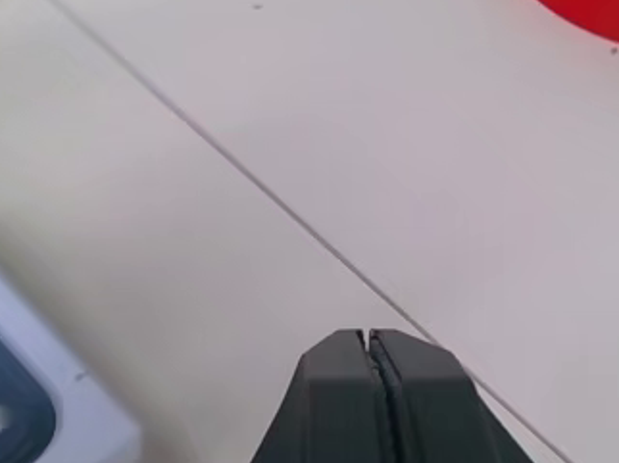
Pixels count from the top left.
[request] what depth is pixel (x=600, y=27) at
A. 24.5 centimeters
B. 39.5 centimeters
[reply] B.
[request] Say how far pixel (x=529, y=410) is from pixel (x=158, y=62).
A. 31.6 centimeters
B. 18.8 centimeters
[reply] B.
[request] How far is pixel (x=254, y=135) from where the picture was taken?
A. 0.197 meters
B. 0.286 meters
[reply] B.
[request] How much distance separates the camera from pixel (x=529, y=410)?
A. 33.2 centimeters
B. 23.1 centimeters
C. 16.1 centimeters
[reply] B.
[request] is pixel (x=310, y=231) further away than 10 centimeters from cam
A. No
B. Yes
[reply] B.
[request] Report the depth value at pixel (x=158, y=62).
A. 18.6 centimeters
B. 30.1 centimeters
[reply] B.
